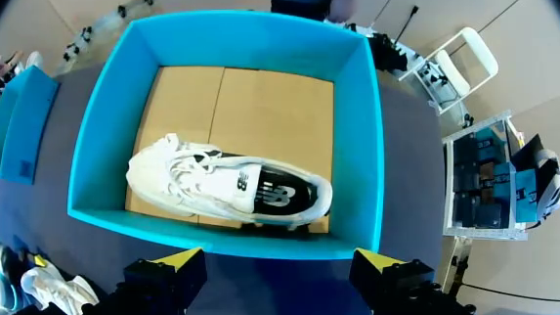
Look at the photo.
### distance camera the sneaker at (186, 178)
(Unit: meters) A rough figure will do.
0.23 m.

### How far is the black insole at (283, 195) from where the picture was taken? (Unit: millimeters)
274 mm.

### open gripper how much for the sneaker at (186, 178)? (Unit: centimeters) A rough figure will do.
7 cm.

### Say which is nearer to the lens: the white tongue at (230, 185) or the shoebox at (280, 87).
The white tongue.

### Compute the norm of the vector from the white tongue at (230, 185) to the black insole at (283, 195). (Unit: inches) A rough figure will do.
3 in.

